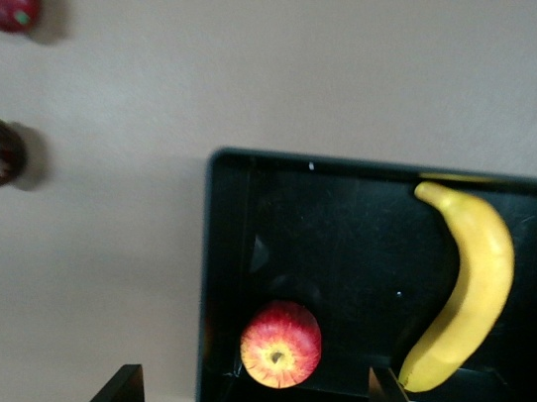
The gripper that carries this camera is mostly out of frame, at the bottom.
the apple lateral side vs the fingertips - Right
